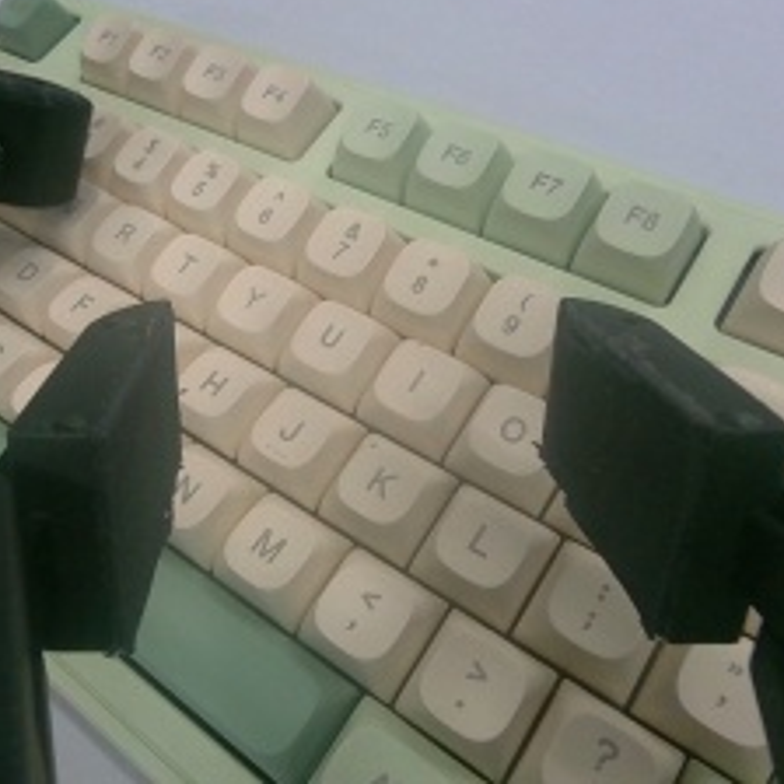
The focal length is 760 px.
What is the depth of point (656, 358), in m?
0.08
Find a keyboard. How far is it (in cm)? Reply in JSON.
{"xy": [390, 638], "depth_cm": 11.4}
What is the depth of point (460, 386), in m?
0.13
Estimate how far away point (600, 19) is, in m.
0.23
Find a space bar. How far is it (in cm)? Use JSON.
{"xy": [267, 694], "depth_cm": 11.6}
